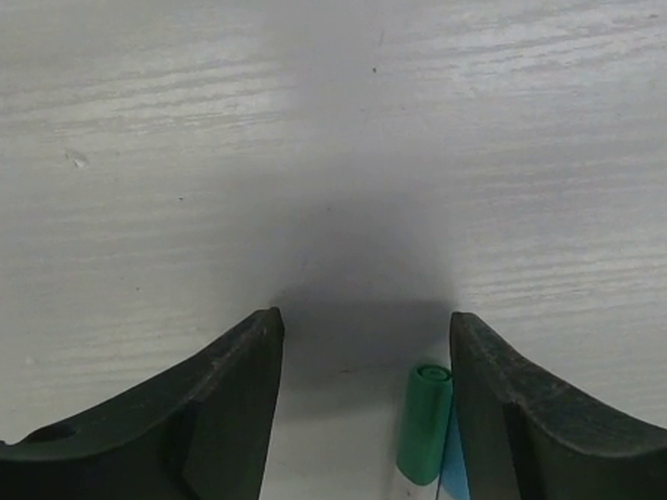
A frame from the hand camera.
What's the 3D distance the surface at (160,188) to the surface at (483,469)? A rough figure will do. Reply in plain English.
My estimate is 96mm.
Does the gap between the lens and the surface at (29,304) exceed 380mm? Answer yes or no.
No.
ok so the surface at (337,122) and the surface at (483,469), which one is further away from the camera in this shot
Reply in plain English.
It's the surface at (337,122).
What's the range from the camera to the surface at (219,287)? A rough figure will do. Reply in plain English.
That's 149mm.
Next, the distance between the surface at (29,304) and the surface at (247,14). A rough figure will do. Reply in plain English.
About 89mm, straight-line.
